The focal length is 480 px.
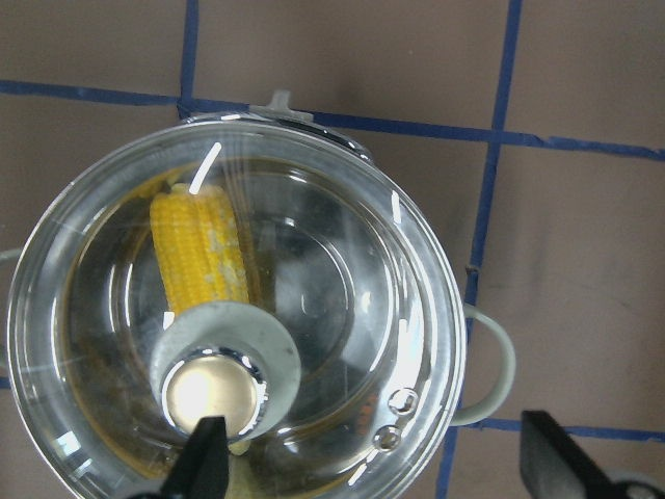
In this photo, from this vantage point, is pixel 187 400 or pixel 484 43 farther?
pixel 484 43

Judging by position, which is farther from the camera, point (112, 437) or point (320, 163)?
point (112, 437)

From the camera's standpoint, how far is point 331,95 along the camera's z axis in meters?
0.367

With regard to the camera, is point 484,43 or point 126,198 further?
point 484,43

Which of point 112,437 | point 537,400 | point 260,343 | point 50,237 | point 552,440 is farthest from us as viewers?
point 537,400

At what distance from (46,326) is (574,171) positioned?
38.0 centimetres

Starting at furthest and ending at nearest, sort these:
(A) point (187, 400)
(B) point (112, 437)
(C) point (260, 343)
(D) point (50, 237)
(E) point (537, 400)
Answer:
(E) point (537, 400), (B) point (112, 437), (D) point (50, 237), (C) point (260, 343), (A) point (187, 400)

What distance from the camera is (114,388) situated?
28.6 cm

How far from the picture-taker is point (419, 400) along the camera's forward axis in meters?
0.277

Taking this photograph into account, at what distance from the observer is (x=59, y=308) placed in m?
0.264

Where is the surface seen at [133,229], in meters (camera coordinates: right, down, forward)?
(-0.119, -0.010, 0.278)

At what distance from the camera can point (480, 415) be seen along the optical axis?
0.290 m

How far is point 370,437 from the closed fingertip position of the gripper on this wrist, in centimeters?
14.2

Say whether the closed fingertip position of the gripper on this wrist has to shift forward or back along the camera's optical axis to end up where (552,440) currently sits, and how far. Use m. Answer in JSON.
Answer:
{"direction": "back", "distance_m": 0.035}

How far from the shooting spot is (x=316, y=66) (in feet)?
1.195

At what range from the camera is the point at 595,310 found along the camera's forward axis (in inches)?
15.58

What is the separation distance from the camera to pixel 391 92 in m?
0.368

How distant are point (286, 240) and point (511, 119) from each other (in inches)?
7.89

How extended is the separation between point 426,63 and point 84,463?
349mm

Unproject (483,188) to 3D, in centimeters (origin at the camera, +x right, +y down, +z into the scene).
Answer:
(11.5, -4.6, 38.0)

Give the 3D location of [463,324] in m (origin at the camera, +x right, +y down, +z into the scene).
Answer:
(0.068, 0.043, 0.261)

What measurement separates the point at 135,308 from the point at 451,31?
0.298 metres

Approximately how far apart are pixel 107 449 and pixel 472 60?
361 mm

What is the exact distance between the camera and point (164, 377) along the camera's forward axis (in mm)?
204

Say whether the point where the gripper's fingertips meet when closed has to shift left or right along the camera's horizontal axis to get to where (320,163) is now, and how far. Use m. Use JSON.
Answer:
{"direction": "left", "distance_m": 0.021}

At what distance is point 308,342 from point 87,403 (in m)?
0.141

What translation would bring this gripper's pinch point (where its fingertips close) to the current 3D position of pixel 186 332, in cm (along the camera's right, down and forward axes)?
(-8.0, -2.1, 5.8)
